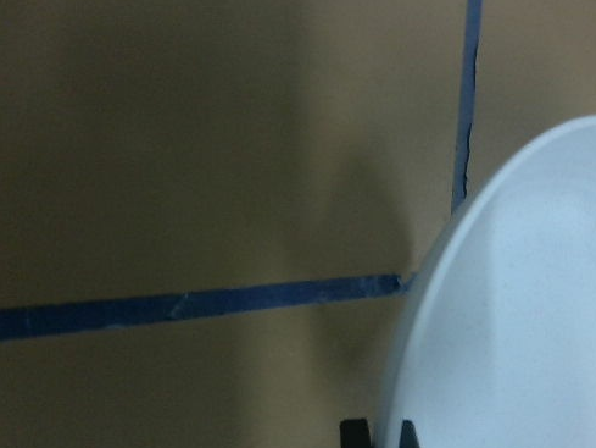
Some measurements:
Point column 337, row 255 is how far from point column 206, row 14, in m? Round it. 0.10 meters
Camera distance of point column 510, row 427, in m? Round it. Looks like 0.20 meters.
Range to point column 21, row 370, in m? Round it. That's 0.18 meters.
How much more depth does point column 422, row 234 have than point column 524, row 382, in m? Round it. The gap is 0.06 meters.
